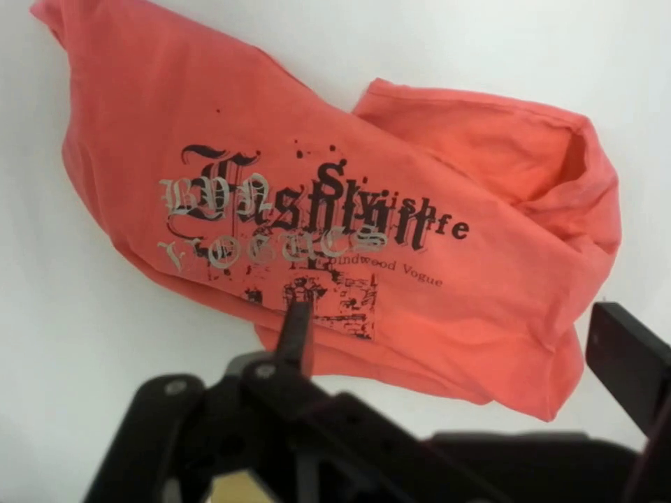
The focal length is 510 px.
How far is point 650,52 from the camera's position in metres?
0.323

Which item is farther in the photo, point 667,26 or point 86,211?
point 86,211

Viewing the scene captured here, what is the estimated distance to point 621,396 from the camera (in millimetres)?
138

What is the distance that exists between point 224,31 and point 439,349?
0.891 feet

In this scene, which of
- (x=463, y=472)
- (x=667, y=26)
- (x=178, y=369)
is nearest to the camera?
(x=463, y=472)

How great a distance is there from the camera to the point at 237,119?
32.6cm

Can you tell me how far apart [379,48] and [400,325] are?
19.7 cm

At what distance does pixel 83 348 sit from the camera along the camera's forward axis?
1.521 ft

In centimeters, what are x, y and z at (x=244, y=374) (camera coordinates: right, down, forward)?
(-2.0, 2.7, 11.5)

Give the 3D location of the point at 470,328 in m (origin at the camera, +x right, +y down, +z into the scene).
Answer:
(0.103, 0.059, 0.389)

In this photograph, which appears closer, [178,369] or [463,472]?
[463,472]

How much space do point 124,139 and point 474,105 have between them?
0.748 feet

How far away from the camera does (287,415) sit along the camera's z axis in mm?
97

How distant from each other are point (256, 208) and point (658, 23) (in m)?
0.280

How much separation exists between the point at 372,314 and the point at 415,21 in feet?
0.668

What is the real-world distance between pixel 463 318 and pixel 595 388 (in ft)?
0.542

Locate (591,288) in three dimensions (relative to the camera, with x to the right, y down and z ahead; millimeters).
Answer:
(183, 27, 361)

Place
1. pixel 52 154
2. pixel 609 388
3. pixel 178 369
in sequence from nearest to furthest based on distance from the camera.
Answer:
pixel 609 388, pixel 52 154, pixel 178 369

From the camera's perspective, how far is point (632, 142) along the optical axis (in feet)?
1.145

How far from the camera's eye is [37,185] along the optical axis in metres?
0.390

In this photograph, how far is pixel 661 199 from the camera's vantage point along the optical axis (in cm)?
36.7

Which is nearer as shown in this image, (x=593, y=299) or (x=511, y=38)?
(x=511, y=38)

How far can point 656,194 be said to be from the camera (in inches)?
14.38
